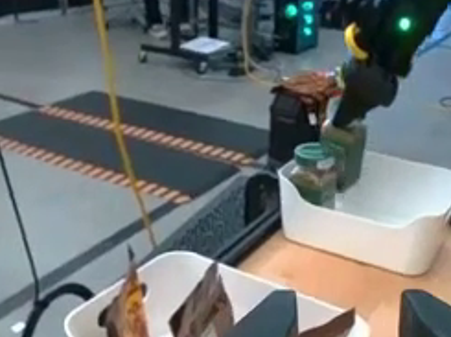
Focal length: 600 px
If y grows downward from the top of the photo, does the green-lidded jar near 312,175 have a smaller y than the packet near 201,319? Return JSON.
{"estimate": "yes"}
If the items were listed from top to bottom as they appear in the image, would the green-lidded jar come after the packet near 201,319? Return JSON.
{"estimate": "no"}
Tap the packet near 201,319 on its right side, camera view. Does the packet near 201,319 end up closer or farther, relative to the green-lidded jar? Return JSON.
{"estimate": "farther"}
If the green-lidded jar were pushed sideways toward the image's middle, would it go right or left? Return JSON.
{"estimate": "left"}
